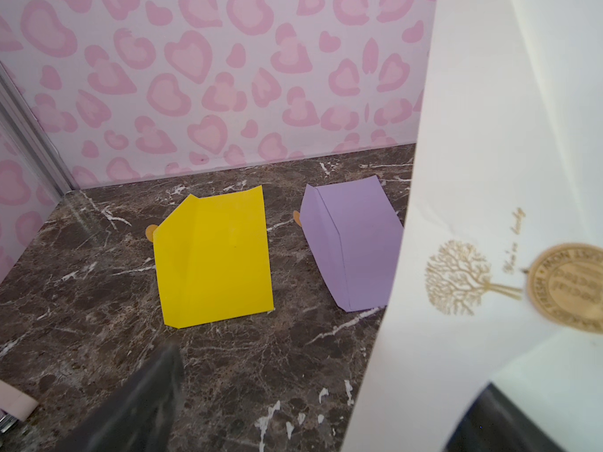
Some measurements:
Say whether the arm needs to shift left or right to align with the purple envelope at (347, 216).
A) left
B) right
B

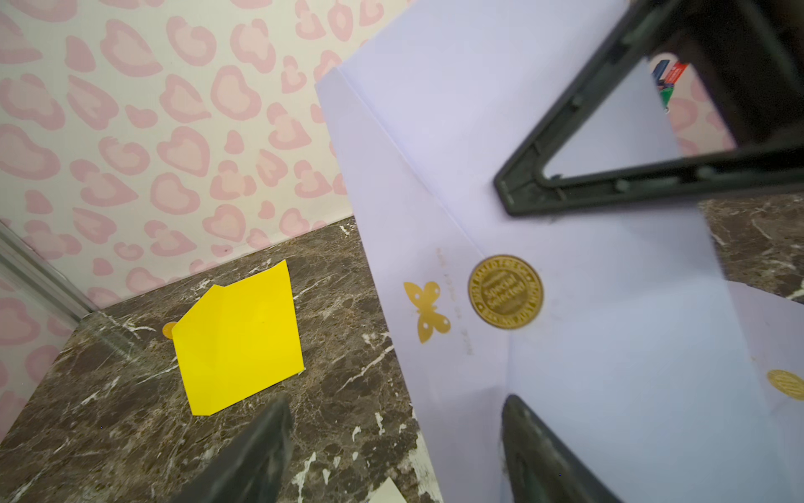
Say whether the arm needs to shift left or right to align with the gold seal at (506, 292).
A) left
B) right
B

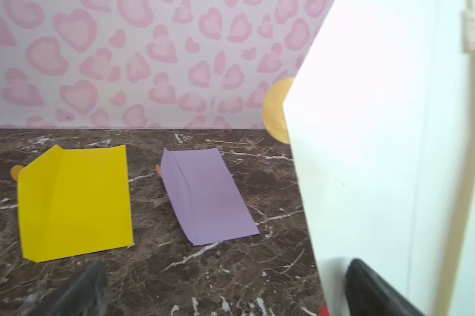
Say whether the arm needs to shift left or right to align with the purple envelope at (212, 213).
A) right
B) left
B

